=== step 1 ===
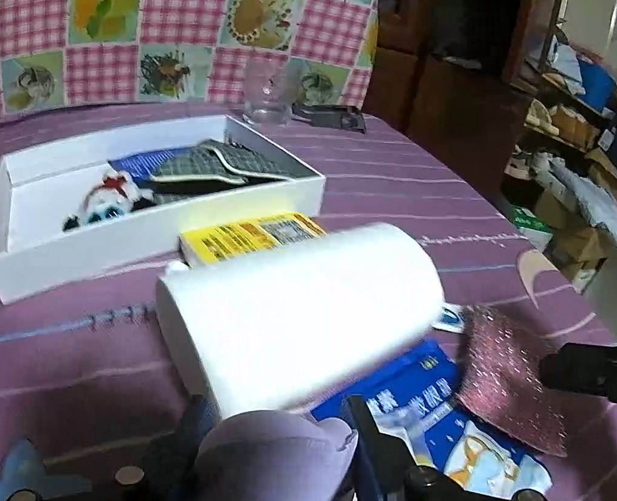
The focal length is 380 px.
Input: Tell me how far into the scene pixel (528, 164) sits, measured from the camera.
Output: 107.7 cm
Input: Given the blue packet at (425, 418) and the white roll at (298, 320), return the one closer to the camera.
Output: the white roll
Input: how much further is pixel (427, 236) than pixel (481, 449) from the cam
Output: 18.2 cm
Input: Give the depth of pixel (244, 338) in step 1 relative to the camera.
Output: 14.0 cm
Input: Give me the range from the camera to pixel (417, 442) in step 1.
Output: 16.7 cm
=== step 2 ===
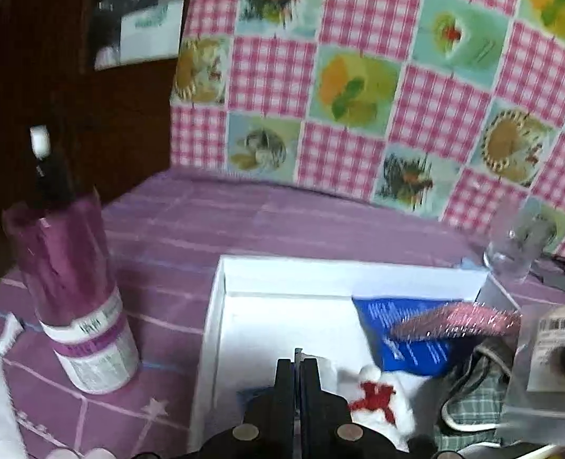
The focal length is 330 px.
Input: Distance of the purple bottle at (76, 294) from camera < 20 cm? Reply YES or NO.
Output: YES
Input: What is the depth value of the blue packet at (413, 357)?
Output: 20.3 cm
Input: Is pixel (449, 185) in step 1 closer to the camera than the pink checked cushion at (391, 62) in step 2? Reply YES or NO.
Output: NO
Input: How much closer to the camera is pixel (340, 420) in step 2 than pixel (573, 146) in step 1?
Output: 105.9 cm
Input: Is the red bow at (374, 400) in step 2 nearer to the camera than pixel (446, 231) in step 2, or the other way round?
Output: the red bow at (374, 400) in step 2
